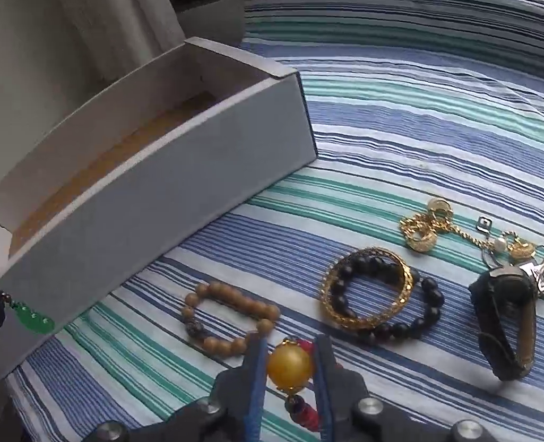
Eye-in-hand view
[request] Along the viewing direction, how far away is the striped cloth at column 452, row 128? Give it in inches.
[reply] about 12.4 in
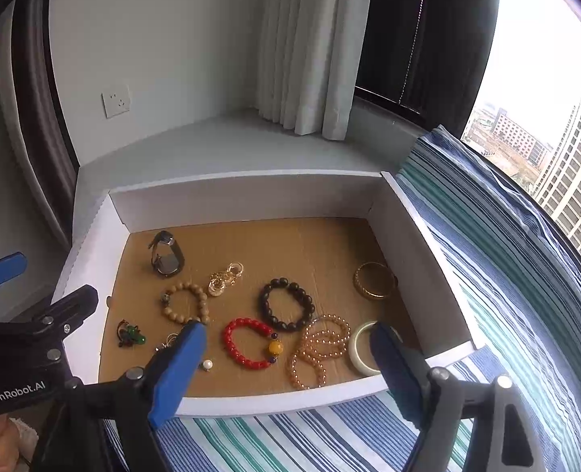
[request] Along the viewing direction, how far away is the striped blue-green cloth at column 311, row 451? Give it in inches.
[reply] about 7.7 in
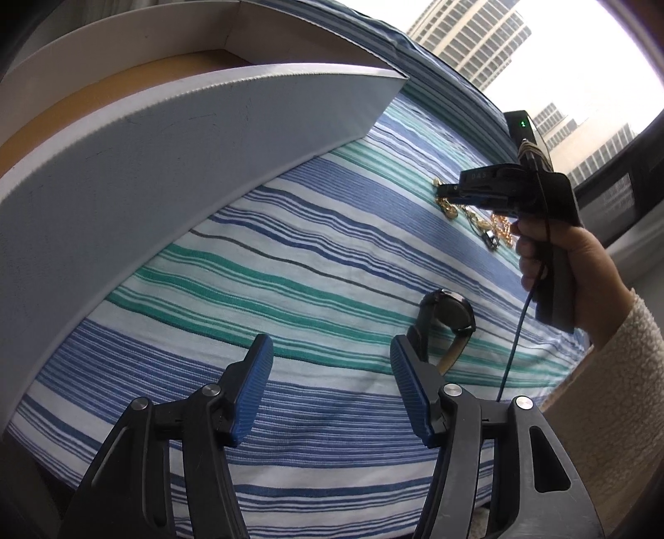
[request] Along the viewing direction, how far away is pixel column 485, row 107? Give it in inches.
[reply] about 18.8 in
